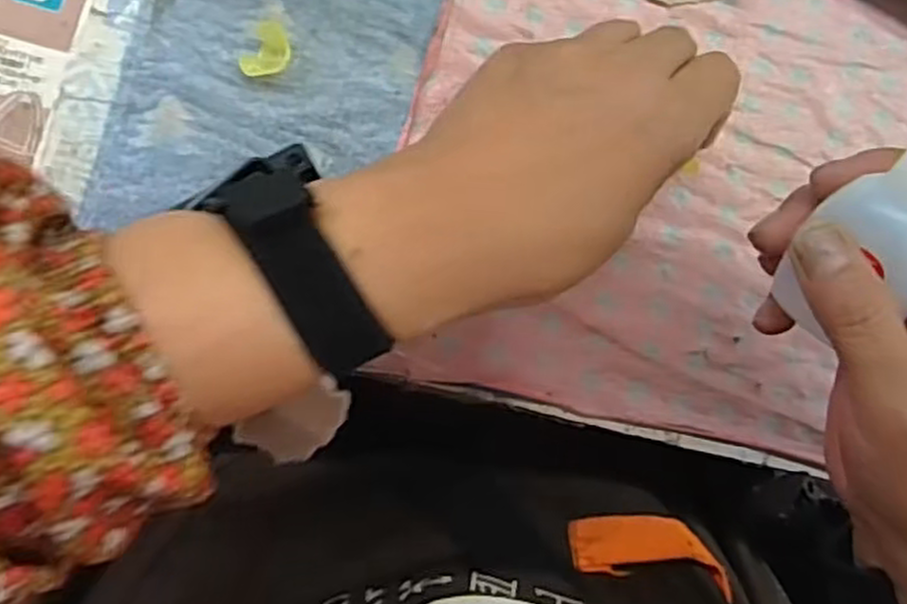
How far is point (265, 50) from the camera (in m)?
0.318
